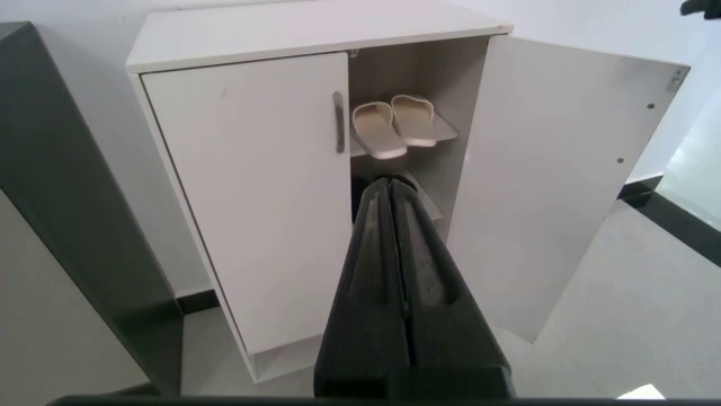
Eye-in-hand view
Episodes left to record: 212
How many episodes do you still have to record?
212 episodes

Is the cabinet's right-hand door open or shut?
The right-hand door is swung open.

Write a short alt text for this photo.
A robot's black gripper reaching toward a white cabinet with a pair of slippers inside.

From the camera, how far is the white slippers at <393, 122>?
0.584 meters

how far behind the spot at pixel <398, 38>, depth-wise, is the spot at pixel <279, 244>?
0.124 meters

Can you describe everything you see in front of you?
A white two-door cabinet stands against a white wall on a pale, shiny floor, and a pair of light-coloured slippers sits on a shelf inside it. My closed black gripper points toward the cabinet from the bottom of the view. A dark grey piece with a lighter front stands on the left, and dark skirting runs along the base of the walls.

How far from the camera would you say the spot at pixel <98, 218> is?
0.557 meters

